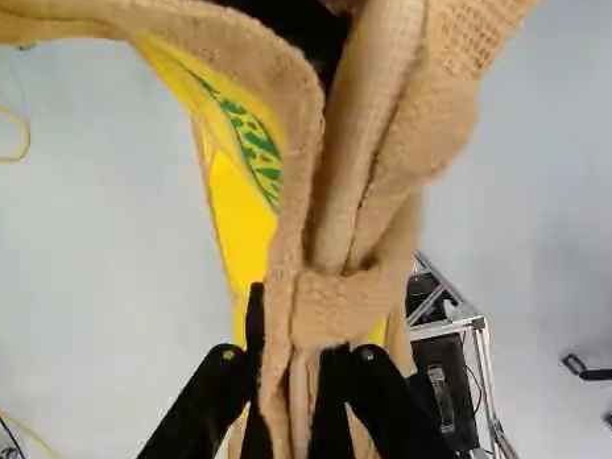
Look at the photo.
Input: Say the depth of the surface at 187,190.
A. 2.75 m B. 1.13 m C. 1.77 m
Output: B. 1.13 m
Input: How far off is the surface at 173,340 from whoever took this picture?
A. 1.86 m B. 1.30 m C. 0.90 m
Output: B. 1.30 m
Input: Estimate the distance that separates the surface at 8,122 and the surface at 187,190.
A. 0.69 m B. 1.17 m
Output: A. 0.69 m
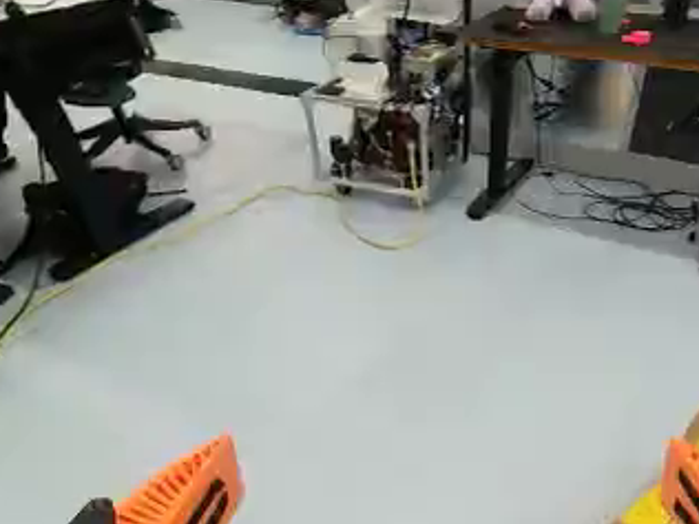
Input: Say the depth of the surface at 503,255.
A. 8.22 m B. 17.57 m C. 3.84 m D. 1.80 m
Output: D. 1.80 m
Input: How far off is the surface at 339,244 from whoever took this picture?
A. 1.96 m B. 1.37 m
Output: A. 1.96 m
Input: Estimate the distance that separates the surface at 503,51 and the surface at 503,255.
A. 0.68 m B. 0.09 m C. 0.34 m D. 0.17 m
Output: A. 0.68 m
